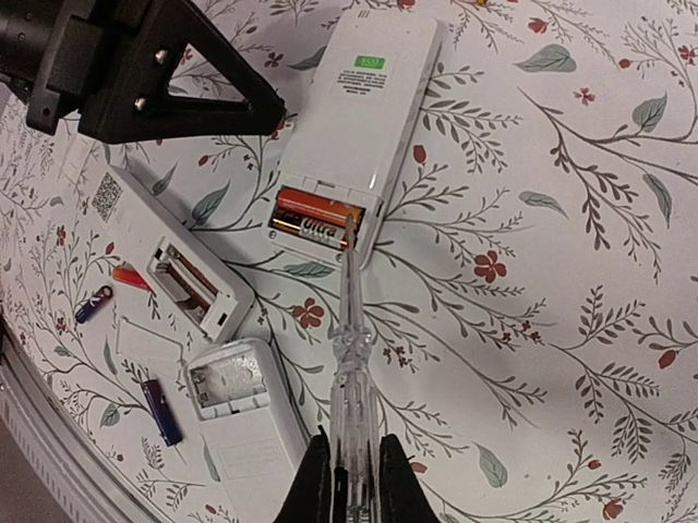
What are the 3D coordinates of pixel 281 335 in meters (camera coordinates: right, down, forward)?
(-0.035, 0.038, 0.183)

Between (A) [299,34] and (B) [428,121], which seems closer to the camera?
(B) [428,121]

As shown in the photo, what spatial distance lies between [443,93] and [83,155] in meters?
0.289

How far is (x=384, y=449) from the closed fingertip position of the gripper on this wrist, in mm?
20

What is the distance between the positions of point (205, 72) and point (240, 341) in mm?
179

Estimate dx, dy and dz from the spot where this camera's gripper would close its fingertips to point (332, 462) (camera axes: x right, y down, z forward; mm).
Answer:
(-6, -6, -17)

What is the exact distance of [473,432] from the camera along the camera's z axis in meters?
0.151

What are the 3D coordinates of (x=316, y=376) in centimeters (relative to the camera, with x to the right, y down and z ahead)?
(-1.7, 5.7, 17.5)

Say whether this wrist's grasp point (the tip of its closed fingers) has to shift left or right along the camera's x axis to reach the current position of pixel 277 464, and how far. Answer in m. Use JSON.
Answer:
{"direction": "left", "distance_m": 0.036}

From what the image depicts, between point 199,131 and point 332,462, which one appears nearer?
point 332,462

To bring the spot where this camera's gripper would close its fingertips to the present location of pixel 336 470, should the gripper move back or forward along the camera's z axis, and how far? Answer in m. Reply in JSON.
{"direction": "back", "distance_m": 0.019}

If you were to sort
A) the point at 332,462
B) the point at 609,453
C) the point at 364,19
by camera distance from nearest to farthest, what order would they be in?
the point at 332,462
the point at 609,453
the point at 364,19

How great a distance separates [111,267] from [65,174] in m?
0.124

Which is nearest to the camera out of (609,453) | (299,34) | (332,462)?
(332,462)

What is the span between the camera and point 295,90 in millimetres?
196

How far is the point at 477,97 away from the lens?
0.165 m

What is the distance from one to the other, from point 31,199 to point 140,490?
30.0 cm

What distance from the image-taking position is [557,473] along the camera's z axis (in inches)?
5.37

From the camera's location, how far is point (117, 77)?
0.112 m

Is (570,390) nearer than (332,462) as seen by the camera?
No

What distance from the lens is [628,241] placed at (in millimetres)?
138

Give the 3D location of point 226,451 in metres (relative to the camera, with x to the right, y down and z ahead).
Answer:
(-0.064, 0.098, 0.167)

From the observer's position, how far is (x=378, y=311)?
170mm

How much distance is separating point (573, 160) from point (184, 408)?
0.249m

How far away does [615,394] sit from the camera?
0.133 metres

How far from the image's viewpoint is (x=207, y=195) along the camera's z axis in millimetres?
205

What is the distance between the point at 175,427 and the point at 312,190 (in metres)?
0.165
